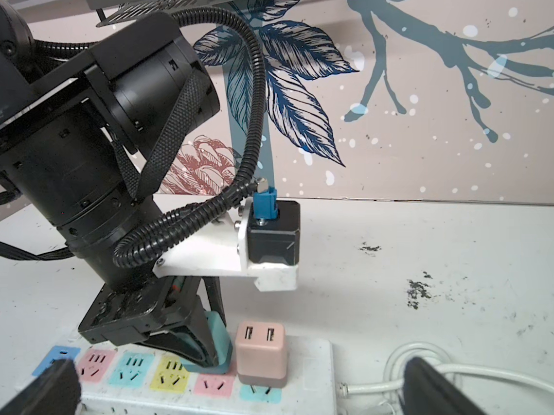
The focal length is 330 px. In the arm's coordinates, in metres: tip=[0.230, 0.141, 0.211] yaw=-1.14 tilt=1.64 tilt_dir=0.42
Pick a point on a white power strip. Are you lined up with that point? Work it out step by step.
White power strip: pixel (310, 374)
Where the gripper would land if lowered straight down: below the image
Gap right in the image ≈ 0.042 m
Gap up in the image ≈ 0.134 m
Image right, in the arm's axes = (cos(yaw), sin(yaw)) = (cos(-1.14), sin(-1.14)) = (0.418, -0.909)
Image up, in the arm's axes = (-sin(yaw), cos(yaw)) = (0.909, 0.418)
Move = gap right · image right + gap up · image up = 0.042 · (0.418, -0.909) + 0.134 · (0.909, 0.418) = (0.139, 0.018) m
New position = tip + move = (0.230, 0.141) + (0.139, 0.018) = (0.369, 0.159) m
Length of the move = √(0.139² + 0.018²) = 0.140 m
Lined up (within 0.02 m)? 0.140 ≥ 0.02, so no
